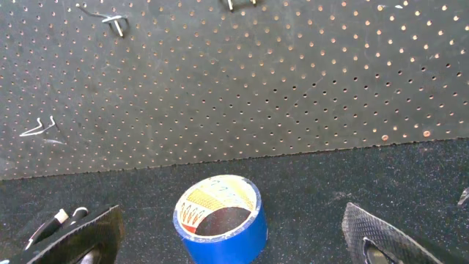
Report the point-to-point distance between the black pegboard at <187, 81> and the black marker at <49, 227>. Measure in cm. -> 28.1
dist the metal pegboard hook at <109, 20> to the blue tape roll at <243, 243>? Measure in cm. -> 32.1
